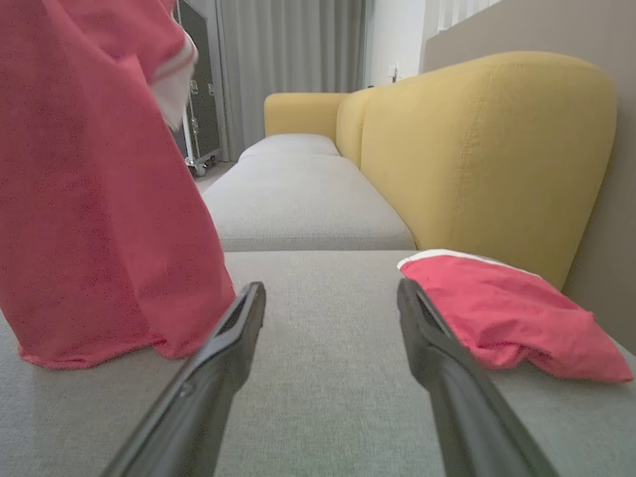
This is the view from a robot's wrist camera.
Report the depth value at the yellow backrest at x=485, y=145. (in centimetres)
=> 59
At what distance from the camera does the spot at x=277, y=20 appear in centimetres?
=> 332
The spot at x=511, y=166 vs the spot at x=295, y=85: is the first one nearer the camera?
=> yes
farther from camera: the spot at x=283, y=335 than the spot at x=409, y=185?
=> no
